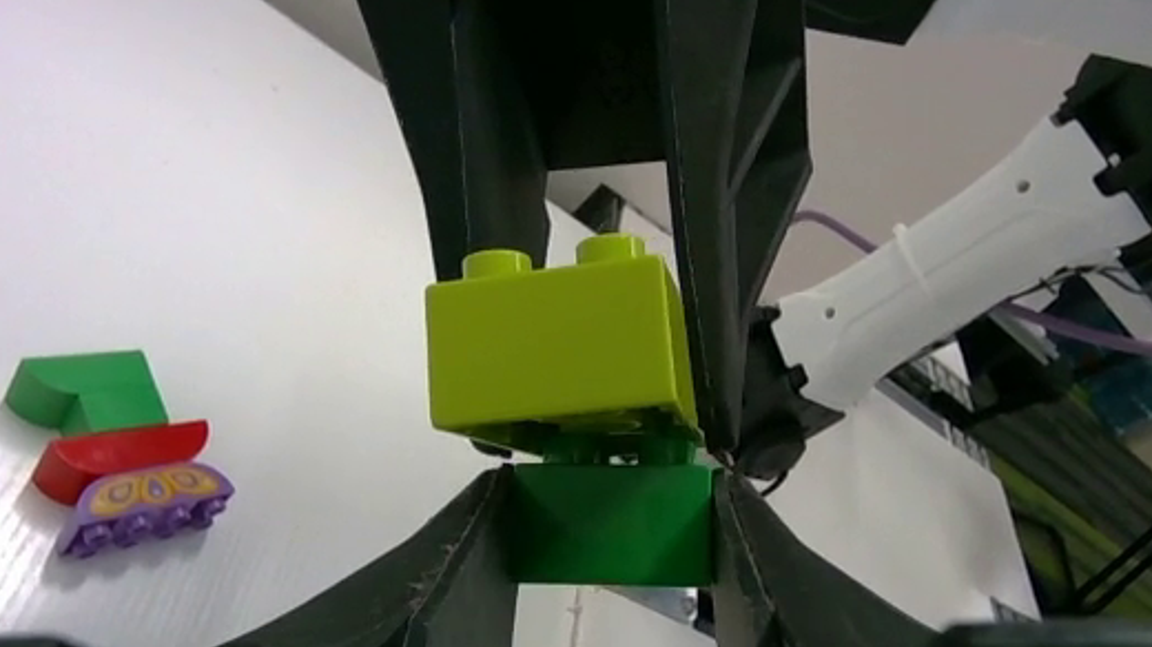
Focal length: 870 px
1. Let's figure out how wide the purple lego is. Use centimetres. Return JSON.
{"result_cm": 2.8}
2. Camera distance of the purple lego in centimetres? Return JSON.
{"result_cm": 34.9}
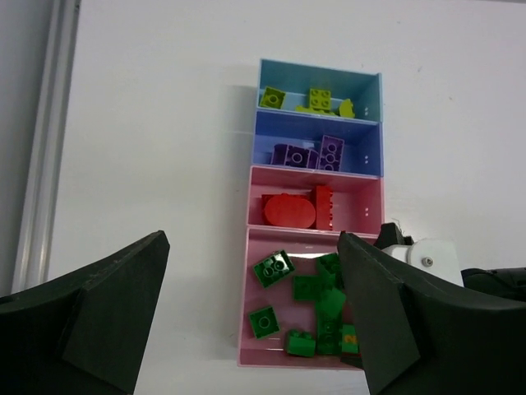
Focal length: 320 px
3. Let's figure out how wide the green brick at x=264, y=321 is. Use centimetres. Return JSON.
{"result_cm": 3.2}
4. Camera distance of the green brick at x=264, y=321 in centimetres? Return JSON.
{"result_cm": 39.5}
